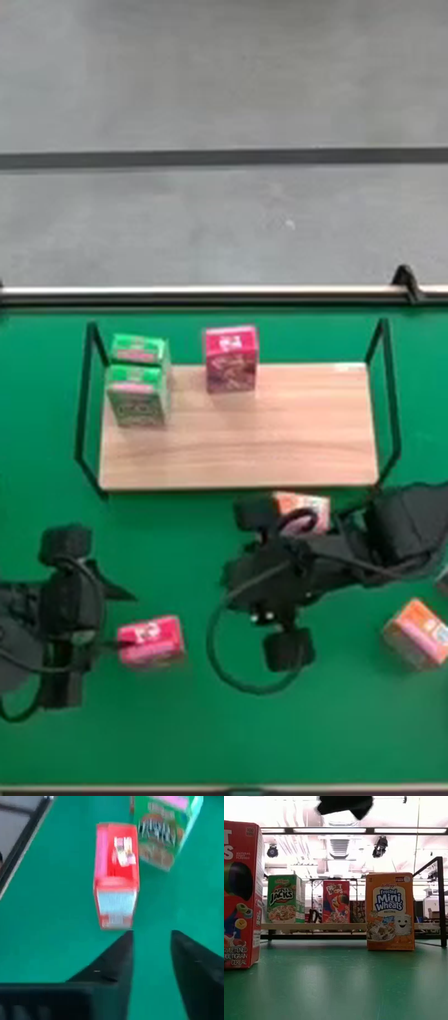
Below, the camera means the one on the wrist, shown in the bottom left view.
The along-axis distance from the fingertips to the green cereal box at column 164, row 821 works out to 6.9 inches.
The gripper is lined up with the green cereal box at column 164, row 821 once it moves 0.9 inches to the right and 2.7 inches up.
